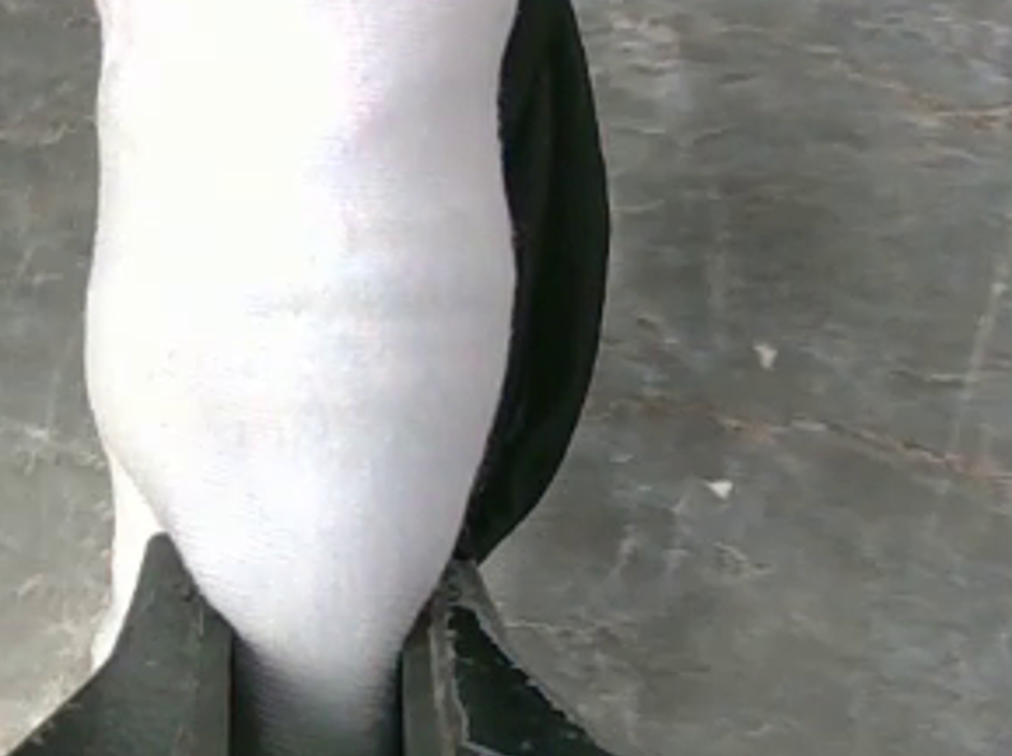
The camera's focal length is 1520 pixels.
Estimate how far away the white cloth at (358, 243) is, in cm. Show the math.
True size: about 3.3 cm
Edge pixels: (96, 243), (509, 243)
Size in pixels = 509 - 96 = 413 px
Depth = focal length * true size / size in pixels = 1520 * 3.3 / 413 = 12.1 cm
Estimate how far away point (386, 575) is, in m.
0.11
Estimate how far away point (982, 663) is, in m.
0.24
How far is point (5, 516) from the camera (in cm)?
26.9
